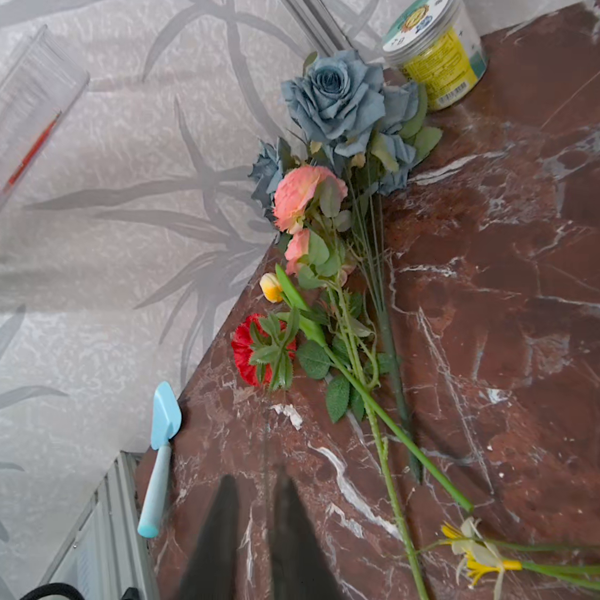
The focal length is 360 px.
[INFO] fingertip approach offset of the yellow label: 14.8 in
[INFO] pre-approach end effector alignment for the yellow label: right: 7.5 in, up: 4.9 in
